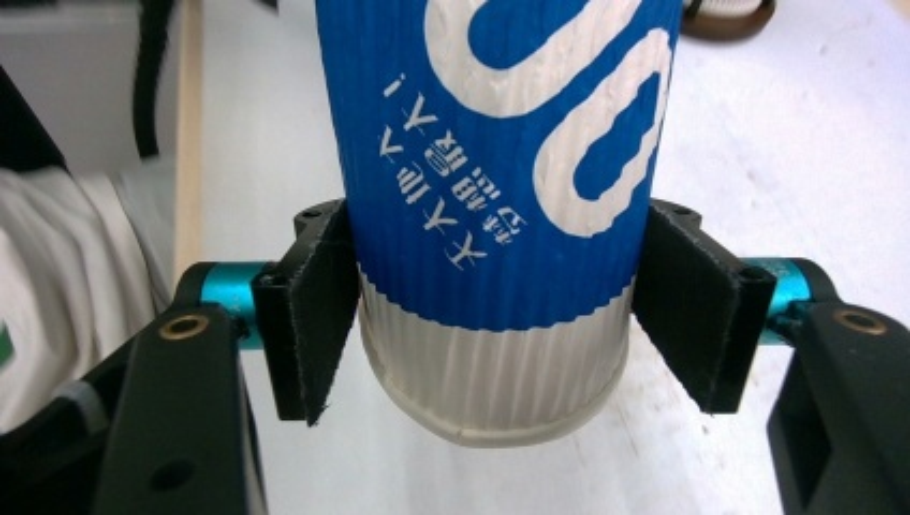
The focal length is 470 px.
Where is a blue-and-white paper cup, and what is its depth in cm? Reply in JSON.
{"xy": [496, 97], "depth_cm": 7.0}
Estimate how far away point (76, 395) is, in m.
0.07
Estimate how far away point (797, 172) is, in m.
0.27
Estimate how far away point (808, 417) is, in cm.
6.9
